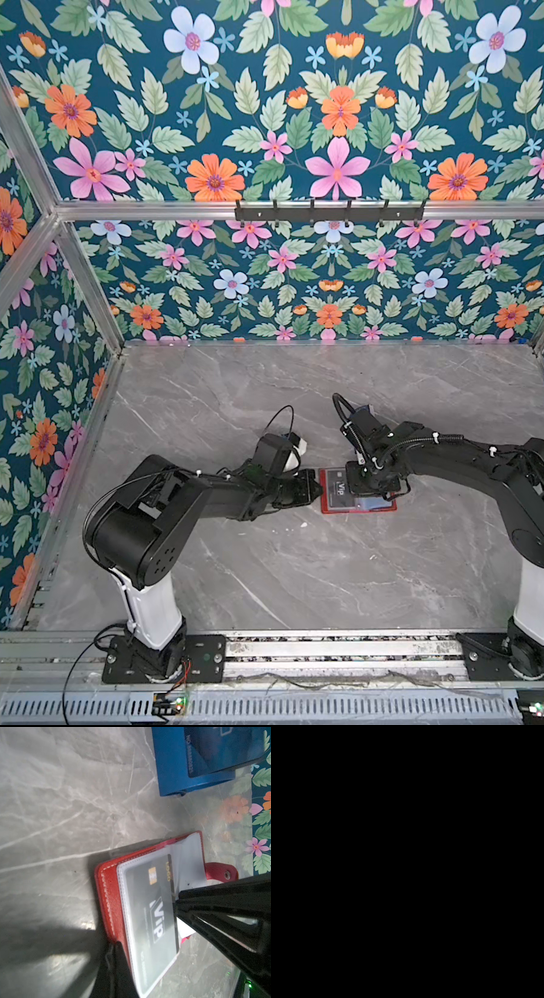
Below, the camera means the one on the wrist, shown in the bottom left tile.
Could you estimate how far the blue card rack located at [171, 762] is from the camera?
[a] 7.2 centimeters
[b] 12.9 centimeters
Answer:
b
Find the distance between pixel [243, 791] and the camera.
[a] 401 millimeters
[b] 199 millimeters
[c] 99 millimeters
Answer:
a
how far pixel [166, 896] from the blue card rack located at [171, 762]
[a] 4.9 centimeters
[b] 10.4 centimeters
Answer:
b
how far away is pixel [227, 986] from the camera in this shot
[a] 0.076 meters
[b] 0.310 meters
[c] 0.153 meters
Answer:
b
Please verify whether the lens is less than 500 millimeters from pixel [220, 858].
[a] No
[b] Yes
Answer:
b
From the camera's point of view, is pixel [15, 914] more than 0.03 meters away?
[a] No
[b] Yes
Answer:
b
